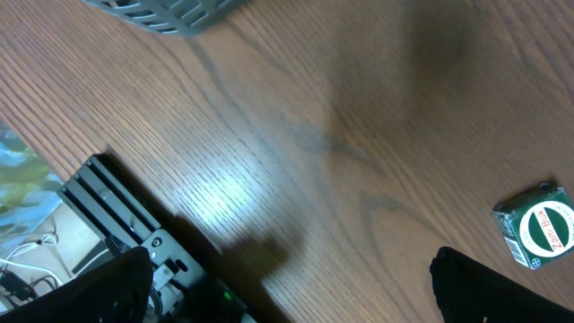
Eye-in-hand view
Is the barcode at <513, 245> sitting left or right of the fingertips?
Right.
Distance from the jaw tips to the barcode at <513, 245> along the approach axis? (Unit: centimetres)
15.9 cm.
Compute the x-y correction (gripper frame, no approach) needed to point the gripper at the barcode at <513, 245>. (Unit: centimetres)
23.1 cm right, 13.6 cm down.
